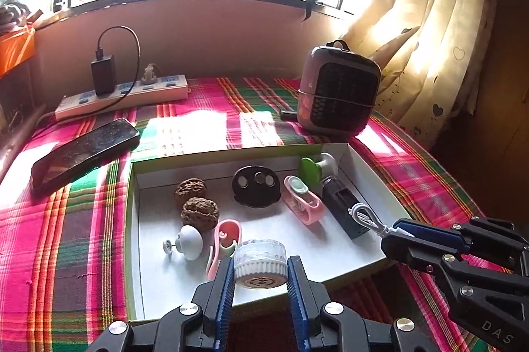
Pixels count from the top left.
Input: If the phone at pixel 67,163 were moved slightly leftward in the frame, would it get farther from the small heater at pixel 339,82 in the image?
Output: yes
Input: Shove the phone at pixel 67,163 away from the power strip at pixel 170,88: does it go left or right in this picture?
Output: left
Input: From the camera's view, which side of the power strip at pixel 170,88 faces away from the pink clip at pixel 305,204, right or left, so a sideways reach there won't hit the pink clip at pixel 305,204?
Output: left
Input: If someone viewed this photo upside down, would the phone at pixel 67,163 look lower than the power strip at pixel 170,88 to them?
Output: no
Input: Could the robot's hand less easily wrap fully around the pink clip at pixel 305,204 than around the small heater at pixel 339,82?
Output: no
